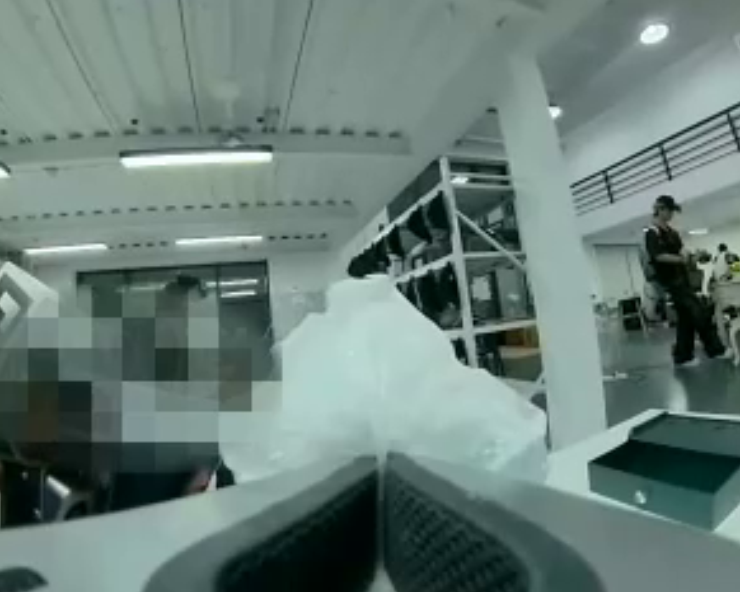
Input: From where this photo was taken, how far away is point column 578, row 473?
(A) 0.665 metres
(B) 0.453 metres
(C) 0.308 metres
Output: A
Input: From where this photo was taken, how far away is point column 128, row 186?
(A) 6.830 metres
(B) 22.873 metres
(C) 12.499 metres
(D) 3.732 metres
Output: D
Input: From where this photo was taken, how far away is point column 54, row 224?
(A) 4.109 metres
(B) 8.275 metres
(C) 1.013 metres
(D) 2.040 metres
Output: A
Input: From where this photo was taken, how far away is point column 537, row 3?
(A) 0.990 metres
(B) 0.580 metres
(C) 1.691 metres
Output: C
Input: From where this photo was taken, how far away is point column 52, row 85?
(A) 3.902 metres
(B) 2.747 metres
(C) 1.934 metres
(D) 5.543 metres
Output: C
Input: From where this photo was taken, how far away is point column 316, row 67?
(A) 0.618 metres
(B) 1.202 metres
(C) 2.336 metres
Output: C
